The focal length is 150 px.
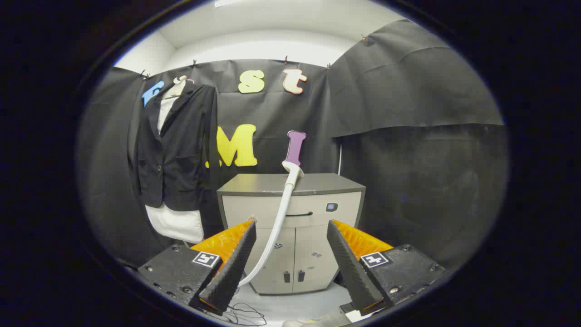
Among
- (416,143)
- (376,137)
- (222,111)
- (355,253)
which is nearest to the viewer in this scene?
(355,253)

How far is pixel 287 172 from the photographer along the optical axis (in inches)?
41.31

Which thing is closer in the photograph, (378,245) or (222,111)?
(378,245)

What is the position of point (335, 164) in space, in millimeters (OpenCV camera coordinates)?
(291, -10, 1027)

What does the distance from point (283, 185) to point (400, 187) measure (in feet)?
1.629

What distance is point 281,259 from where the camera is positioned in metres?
0.499

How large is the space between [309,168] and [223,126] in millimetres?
708

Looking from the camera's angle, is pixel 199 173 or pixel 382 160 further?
pixel 382 160

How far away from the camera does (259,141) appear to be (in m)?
0.948

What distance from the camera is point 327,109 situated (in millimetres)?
983

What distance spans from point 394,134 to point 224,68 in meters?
1.277

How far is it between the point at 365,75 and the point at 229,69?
3.224ft

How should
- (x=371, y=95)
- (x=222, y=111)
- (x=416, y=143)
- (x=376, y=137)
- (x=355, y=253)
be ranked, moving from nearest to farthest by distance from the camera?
(x=355, y=253)
(x=416, y=143)
(x=371, y=95)
(x=376, y=137)
(x=222, y=111)

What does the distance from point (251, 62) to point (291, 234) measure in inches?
52.69

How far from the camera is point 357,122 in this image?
2.277ft

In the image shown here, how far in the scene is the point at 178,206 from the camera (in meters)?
0.410

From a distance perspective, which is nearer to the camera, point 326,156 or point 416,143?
point 416,143

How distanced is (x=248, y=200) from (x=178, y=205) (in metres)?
0.310

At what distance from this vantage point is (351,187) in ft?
1.621

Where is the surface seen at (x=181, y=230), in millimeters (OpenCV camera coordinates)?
(-472, 307, 405)

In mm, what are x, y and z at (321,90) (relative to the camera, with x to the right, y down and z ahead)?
(208, -669, 980)

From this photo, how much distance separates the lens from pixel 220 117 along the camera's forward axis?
2.775 feet

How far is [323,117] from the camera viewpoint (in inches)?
39.10
